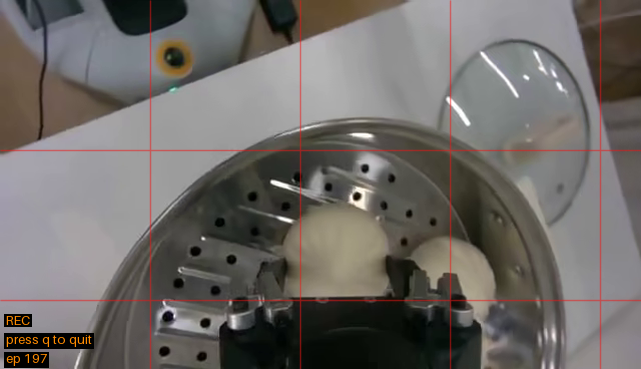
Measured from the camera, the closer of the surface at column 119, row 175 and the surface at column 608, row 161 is the surface at column 119, row 175.
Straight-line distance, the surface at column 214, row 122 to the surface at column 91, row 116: 86 centimeters.
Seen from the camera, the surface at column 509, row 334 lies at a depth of 26 centimeters.
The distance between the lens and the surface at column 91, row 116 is 98 centimeters.
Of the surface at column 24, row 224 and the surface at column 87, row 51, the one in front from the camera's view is the surface at column 24, row 224.
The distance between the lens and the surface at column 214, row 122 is 36 centimeters.
